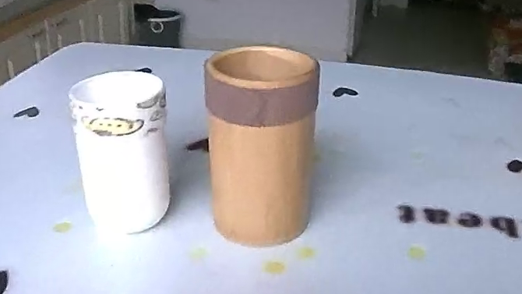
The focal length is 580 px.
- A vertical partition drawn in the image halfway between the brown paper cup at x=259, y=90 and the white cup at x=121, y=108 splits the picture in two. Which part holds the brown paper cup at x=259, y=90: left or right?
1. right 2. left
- 1.
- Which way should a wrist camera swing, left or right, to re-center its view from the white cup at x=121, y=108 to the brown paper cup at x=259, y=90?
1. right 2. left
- 1.
